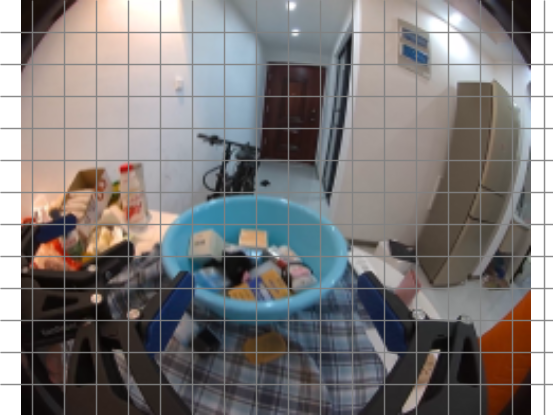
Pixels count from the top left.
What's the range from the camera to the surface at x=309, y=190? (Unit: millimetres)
Depth: 2842mm.
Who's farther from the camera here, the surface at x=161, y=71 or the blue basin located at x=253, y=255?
That would be the surface at x=161, y=71.
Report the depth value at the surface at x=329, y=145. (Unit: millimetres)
2860mm or so.
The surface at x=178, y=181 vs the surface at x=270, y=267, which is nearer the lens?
Looks like the surface at x=270, y=267.
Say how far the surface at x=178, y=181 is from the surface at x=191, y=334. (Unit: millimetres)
Just about 1389mm.
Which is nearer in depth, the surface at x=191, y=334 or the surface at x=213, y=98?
The surface at x=191, y=334.
